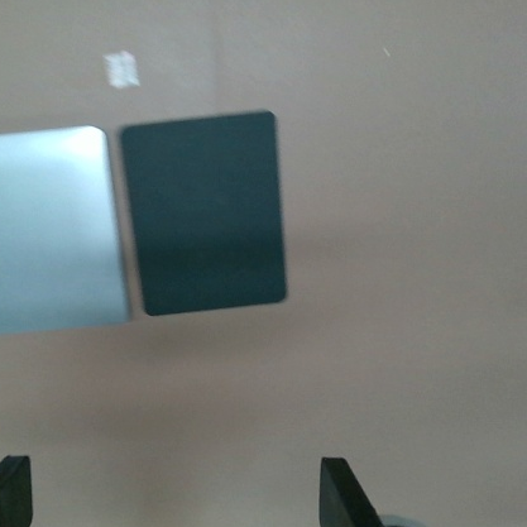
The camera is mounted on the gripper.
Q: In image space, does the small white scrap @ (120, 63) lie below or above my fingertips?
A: above
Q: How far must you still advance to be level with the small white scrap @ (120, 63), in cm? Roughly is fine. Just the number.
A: 34
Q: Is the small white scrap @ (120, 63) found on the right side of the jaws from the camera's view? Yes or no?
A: no
